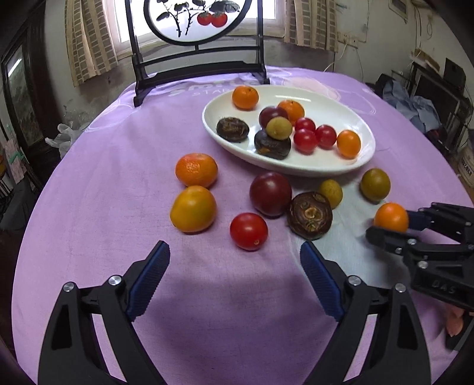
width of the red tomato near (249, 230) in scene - 0.03 m
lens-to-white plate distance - 0.29 m
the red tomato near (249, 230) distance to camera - 0.13 m
